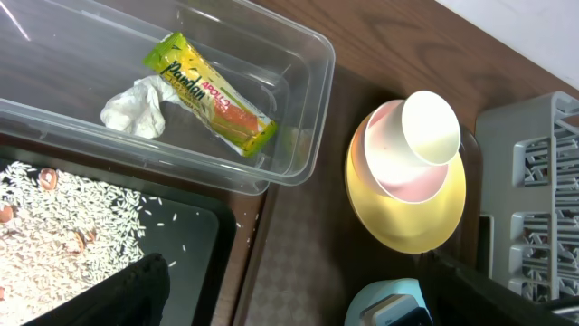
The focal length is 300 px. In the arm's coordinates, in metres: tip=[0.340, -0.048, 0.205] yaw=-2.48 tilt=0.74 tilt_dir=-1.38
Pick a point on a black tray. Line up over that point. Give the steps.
Black tray: pixel (194, 236)
Spot straight below the gripper: (208, 235)
Error right in the image: about -0.012 m
Error up in the image: about -0.001 m
Image right, in the arm's axes = (cos(yaw), sin(yaw)) = (cos(-2.48), sin(-2.48)) = (-0.789, -0.614)
Image up, in the arm's axes = (-sin(yaw), cos(yaw)) = (0.614, -0.789)
Move = error right * image right + error up * image up = -0.012 * (-0.789, -0.614) + (-0.001) * (0.614, -0.789) = (0.009, 0.008) m
Target = tip + move = (0.340, -0.048) + (0.009, 0.008) = (0.349, -0.040) m
Length of the move = sqrt(0.009^2 + 0.008^2) = 0.012 m
Lined up already (within 0.02 m)? 0.012 < 0.02, so yes
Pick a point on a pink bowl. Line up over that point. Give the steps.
Pink bowl: pixel (384, 163)
Spot straight below the gripper: (208, 235)
Error right in the image: about 0.185 m
Error up in the image: about 0.079 m
Image right, in the arm's axes = (cos(yaw), sin(yaw)) = (cos(-2.48), sin(-2.48)) = (-0.789, -0.614)
Image up, in the arm's axes = (-sin(yaw), cos(yaw)) = (0.614, -0.789)
Move = error right * image right + error up * image up = 0.185 * (-0.789, -0.614) + 0.079 * (0.614, -0.789) = (-0.097, -0.176) m
Target = tip + move = (0.340, -0.048) + (-0.097, -0.176) = (0.243, -0.224) m
Length of the move = sqrt((-0.097)^2 + (-0.176)^2) = 0.201 m
Lined up already (within 0.02 m)? 0.201 >= 0.02, so no
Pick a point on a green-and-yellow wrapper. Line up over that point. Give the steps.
Green-and-yellow wrapper: pixel (210, 93)
Spot straight below the gripper: (208, 235)
Error right in the image: about -0.009 m
Error up in the image: about 0.137 m
Image right, in the arm's axes = (cos(yaw), sin(yaw)) = (cos(-2.48), sin(-2.48)) = (-0.789, -0.614)
Image up, in the arm's axes = (-sin(yaw), cos(yaw)) = (0.614, -0.789)
Move = error right * image right + error up * image up = -0.009 * (-0.789, -0.614) + 0.137 * (0.614, -0.789) = (0.091, -0.103) m
Target = tip + move = (0.340, -0.048) + (0.091, -0.103) = (0.431, -0.151) m
Length of the move = sqrt(0.091^2 + (-0.103)^2) = 0.137 m
Lined up already (within 0.02 m)? 0.137 >= 0.02, so no
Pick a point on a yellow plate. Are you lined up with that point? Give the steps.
Yellow plate: pixel (407, 227)
Spot straight below the gripper: (208, 235)
Error right in the image: about 0.243 m
Error up in the image: about 0.007 m
Image right, in the arm's axes = (cos(yaw), sin(yaw)) = (cos(-2.48), sin(-2.48)) = (-0.789, -0.614)
Image up, in the arm's axes = (-sin(yaw), cos(yaw)) = (0.614, -0.789)
Move = error right * image right + error up * image up = 0.243 * (-0.789, -0.614) + 0.007 * (0.614, -0.789) = (-0.187, -0.155) m
Target = tip + move = (0.340, -0.048) + (-0.187, -0.155) = (0.153, -0.203) m
Length of the move = sqrt((-0.187)^2 + (-0.155)^2) = 0.243 m
Lined up (within 0.02 m)? 0.243 >= 0.02, so no
